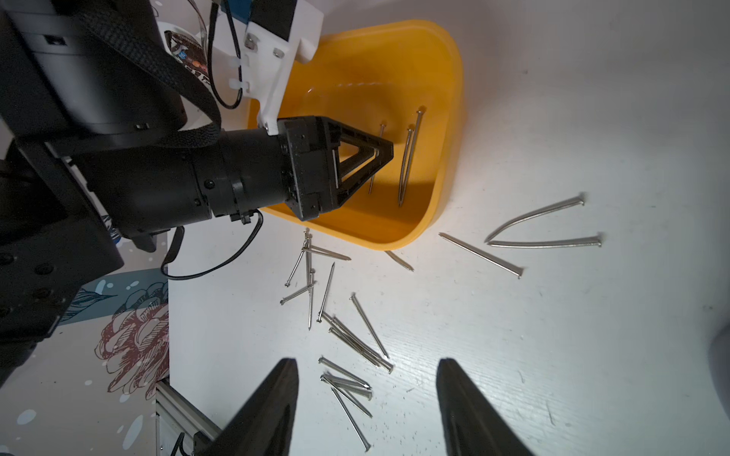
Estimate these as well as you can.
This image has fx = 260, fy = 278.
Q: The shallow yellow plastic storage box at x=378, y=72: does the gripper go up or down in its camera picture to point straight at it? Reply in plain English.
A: The answer is up.
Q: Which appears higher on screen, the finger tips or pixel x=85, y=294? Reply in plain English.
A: In the image, pixel x=85, y=294 appears higher than the finger tips.
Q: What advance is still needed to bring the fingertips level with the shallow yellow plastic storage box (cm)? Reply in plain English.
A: Roughly 23.2 centimetres.
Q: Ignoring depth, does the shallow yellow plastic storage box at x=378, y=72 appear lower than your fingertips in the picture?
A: No.
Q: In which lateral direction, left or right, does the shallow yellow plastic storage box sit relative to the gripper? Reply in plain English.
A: Right.
